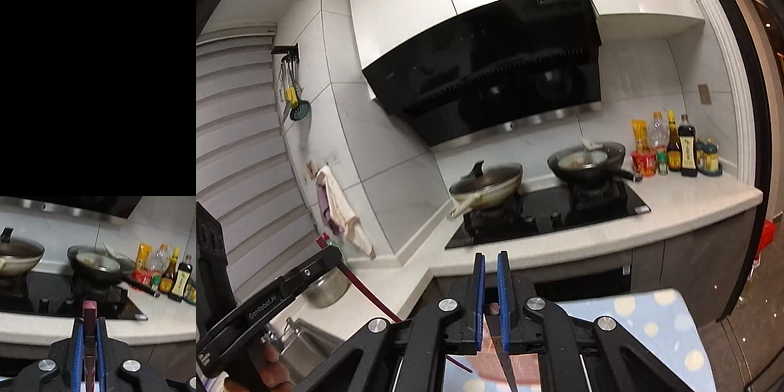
**Question:** What's the distance from my viewpoint to the spot at pixel (138,267)?
**Answer:** 126.8 cm

**Question:** What's the distance from my viewpoint to the spot at pixel (166,262)?
**Answer:** 126.8 cm

**Question:** What's the distance from my viewpoint to the spot at pixel (36,204)?
**Answer:** 94.5 cm

**Question:** What's the distance from my viewpoint to the spot at pixel (127,306)?
**Answer:** 96.0 cm

**Question:** What's the distance from my viewpoint to the spot at pixel (169,289)?
**Answer:** 120.1 cm

